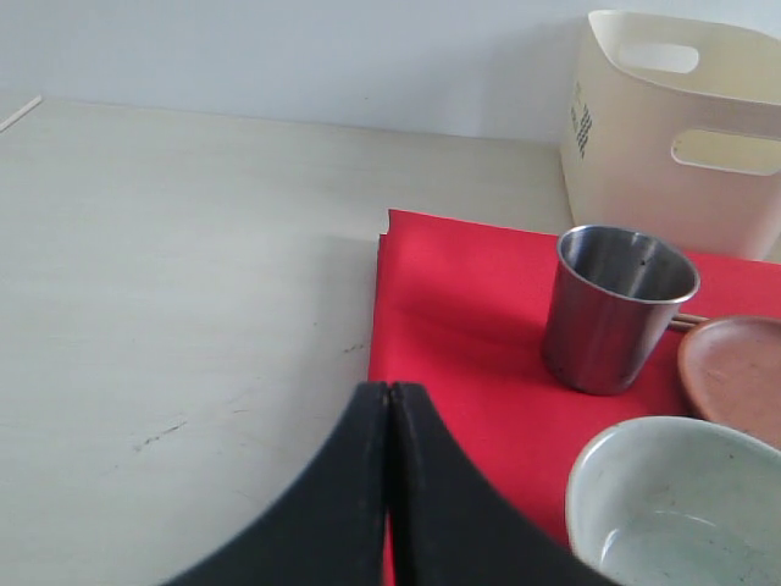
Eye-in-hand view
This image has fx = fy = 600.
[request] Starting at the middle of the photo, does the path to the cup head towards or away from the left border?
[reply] Away from
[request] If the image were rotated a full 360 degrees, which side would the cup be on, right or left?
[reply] Right
